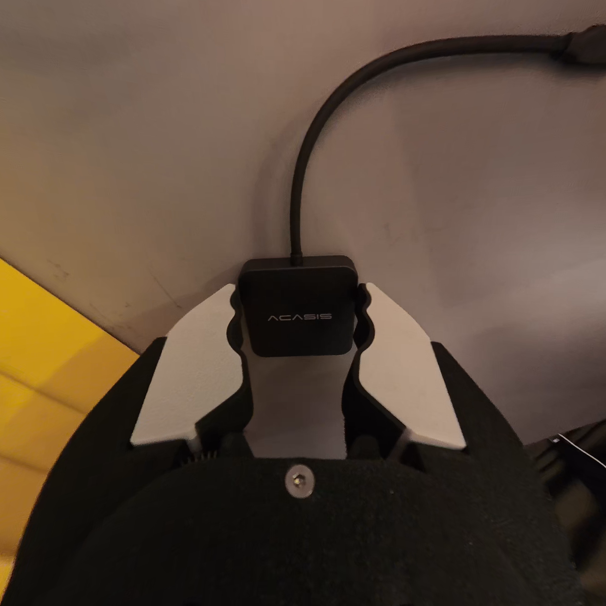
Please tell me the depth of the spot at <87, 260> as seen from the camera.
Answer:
around 13.2 cm
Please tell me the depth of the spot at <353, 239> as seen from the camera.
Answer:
around 13.6 cm
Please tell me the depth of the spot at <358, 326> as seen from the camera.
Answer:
around 10.5 cm
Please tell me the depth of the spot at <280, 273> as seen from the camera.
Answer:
around 12.5 cm
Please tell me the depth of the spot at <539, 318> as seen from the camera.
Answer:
around 17.6 cm
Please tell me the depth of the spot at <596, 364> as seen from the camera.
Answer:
around 20.6 cm
